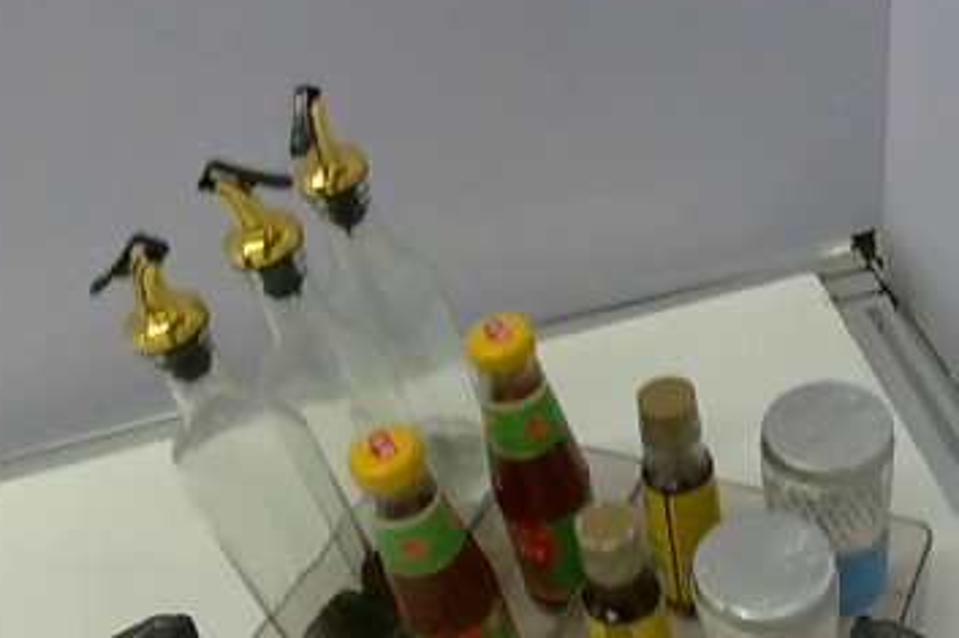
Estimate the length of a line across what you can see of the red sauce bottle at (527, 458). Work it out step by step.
Actual span ≈ 4.5 cm
Edges: (489, 466), (577, 450)
Span in the image = √((577 − 489)² + (466 − 450)²) = 89 px
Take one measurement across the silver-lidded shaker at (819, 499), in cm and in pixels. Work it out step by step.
Actual span ≈ 5.4 cm
Edges: (767, 499), (889, 499)
Span in the image = 889 − 767 = 122 px
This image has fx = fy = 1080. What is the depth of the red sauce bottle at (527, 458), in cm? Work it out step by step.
Distance from the camera = focal length × actual span / span in the image = 1080 × 4.5 / 89 = 54.6 cm
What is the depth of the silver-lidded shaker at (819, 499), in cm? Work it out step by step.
Distance from the camera = focal length × actual span / span in the image = 1080 × 5.4 / 122 = 47.8 cm
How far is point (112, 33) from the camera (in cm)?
63.2
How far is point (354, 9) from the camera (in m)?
0.643
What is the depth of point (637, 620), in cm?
48.3
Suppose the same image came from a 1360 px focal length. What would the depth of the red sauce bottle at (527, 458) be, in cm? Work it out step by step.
Distance from the camera = focal length × actual span / span in the image = 1360 × 4.5 / 89 = 68.8 cm
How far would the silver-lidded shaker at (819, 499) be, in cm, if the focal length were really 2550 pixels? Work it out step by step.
Distance from the camera = focal length × actual span / span in the image = 2550 × 5.4 / 122 = 112.9 cm
